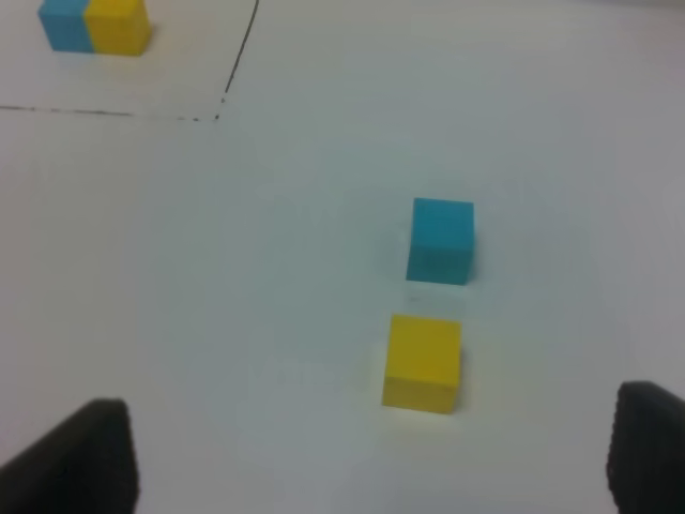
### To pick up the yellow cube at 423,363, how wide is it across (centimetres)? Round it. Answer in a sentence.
Side to side, the width of the yellow cube at 423,363 is about 4 centimetres.

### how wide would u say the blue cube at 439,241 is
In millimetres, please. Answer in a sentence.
The span of the blue cube at 439,241 from edge to edge is 39 millimetres.

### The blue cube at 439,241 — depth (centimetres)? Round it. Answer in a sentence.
The camera is separated from the blue cube at 439,241 by 40 centimetres.

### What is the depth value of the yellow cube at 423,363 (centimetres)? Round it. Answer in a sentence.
In this image, the depth of the yellow cube at 423,363 is roughly 35 centimetres.

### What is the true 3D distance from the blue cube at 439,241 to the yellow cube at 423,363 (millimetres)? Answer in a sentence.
The straight-line distance between the blue cube at 439,241 and the yellow cube at 423,363 is 86 millimetres.

